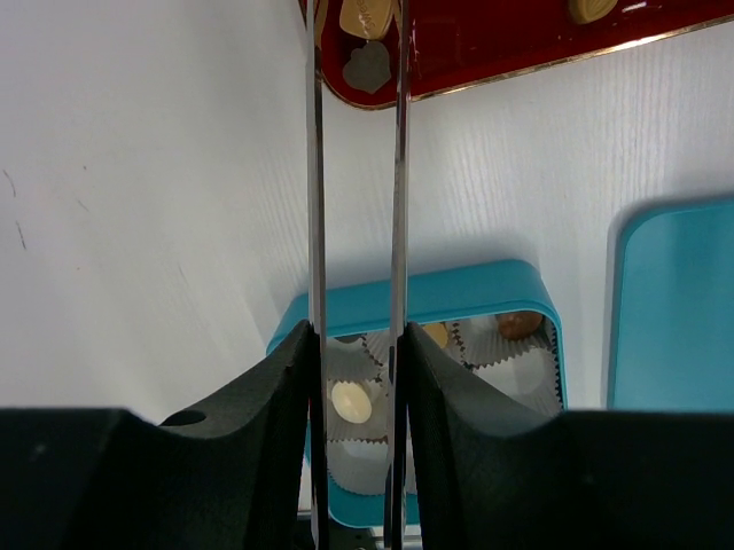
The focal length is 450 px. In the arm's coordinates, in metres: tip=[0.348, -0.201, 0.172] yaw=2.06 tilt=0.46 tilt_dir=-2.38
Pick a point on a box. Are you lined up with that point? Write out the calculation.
Box: at (460, 287)
Spot straight below the gripper: (391, 204)
Gap right in the picture ≈ 0.046 m
Gap up in the picture ≈ -0.045 m
Picture right, in the arm's axes = (cos(yaw), sin(yaw)) = (cos(2.06), sin(2.06)) = (-0.470, 0.883)
Picture up, in the arm's axes = (-sin(yaw), cos(yaw)) = (-0.883, -0.470)
Move = gap right * picture right + gap up * picture up = 0.046 * (-0.470, 0.883) + (-0.045) * (-0.883, -0.470) = (0.018, 0.062) m
New position = tip + move = (0.348, -0.201) + (0.018, 0.062) = (0.366, -0.139) m
Distance to move = sqrt(0.018^2 + 0.062^2) = 0.065 m
Lined up (within 0.02 m)? 0.065 >= 0.02, so no
